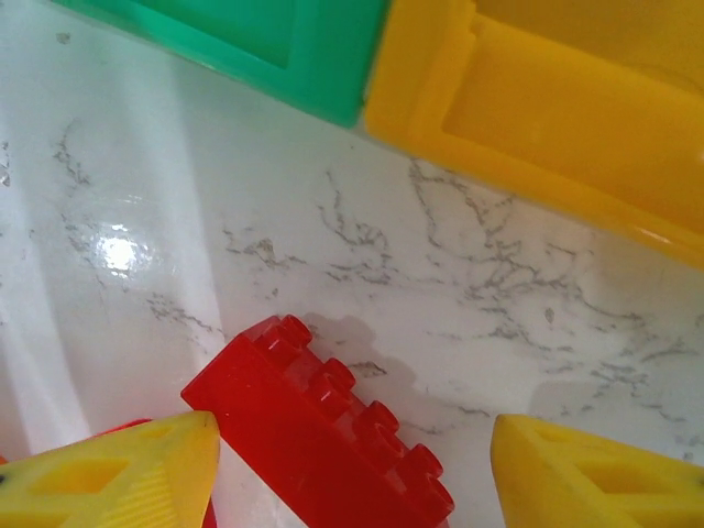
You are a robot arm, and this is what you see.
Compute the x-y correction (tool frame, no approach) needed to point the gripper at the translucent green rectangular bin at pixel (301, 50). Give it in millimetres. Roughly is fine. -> Left by 10 mm / up by 75 mm
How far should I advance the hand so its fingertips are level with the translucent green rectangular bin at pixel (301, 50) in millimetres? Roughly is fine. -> ~21 mm
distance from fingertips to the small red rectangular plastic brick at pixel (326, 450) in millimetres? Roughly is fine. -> ~7 mm
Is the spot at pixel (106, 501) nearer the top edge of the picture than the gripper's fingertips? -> No
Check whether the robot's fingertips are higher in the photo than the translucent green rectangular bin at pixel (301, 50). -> No
